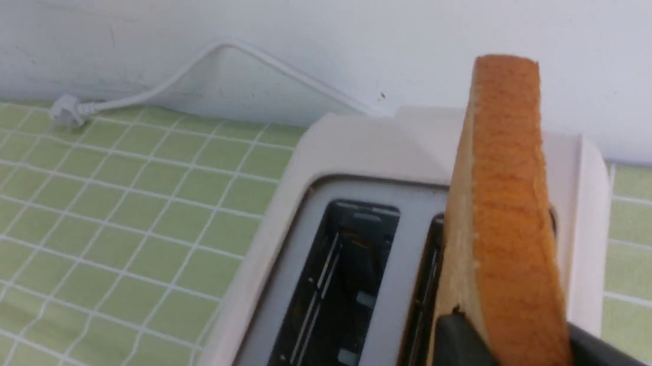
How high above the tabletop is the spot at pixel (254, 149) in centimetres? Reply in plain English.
Its height is 0.0 cm.

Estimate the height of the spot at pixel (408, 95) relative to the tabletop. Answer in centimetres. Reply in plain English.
It's 3.7 cm up.

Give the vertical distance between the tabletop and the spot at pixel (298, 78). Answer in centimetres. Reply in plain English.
It's 5.3 cm up.

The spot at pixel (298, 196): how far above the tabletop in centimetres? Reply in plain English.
Its height is 16.8 cm.

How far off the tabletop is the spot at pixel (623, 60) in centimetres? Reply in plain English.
It's 7.3 cm up.

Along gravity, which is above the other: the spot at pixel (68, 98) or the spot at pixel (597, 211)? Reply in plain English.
The spot at pixel (597, 211) is higher.

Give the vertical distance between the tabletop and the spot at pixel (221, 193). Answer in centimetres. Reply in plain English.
Its height is 0.0 cm.

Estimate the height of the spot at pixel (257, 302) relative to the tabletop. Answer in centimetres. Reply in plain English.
Its height is 16.6 cm.

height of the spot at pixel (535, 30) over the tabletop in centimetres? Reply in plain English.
Its height is 9.4 cm.

